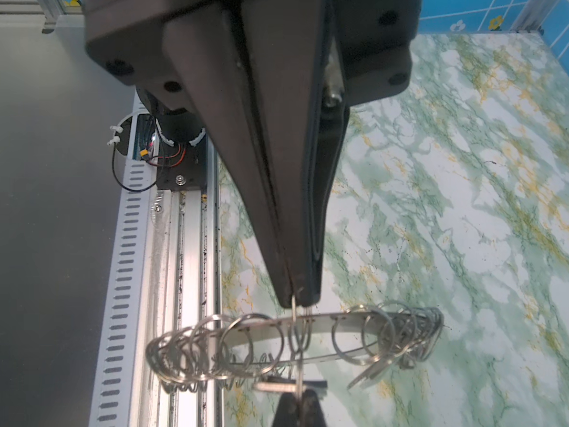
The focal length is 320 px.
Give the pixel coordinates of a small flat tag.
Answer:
(285, 386)

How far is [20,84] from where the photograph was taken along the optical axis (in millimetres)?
547

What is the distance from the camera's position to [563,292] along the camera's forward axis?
1.386 ft

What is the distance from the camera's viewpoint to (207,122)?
0.306 ft

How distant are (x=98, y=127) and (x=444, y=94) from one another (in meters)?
0.60

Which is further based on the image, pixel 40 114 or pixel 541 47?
pixel 541 47

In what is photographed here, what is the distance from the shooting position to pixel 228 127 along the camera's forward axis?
9.2 cm

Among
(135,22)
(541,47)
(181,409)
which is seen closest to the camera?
(135,22)

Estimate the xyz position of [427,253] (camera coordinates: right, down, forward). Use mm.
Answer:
(201, 53, 441)

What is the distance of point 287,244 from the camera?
92mm

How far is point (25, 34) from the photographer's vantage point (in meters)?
0.60

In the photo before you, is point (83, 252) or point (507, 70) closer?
point (83, 252)

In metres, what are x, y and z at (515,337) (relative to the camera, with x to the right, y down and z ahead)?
(0.292, 0.148, 0.392)

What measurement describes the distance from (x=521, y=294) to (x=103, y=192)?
1.929 ft

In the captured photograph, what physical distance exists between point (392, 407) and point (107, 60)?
0.39 metres

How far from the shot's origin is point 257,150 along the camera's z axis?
9.1 centimetres

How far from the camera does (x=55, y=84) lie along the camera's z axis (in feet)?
1.81

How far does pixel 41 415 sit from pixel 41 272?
15.3 cm
